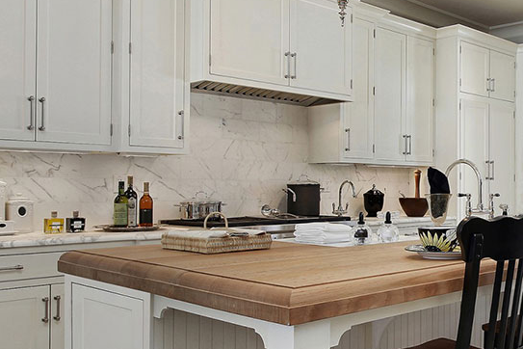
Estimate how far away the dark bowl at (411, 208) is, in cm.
543.8
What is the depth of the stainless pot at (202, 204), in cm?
415.6
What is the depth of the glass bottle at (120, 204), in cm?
371.5
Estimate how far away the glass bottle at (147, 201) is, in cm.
383.8
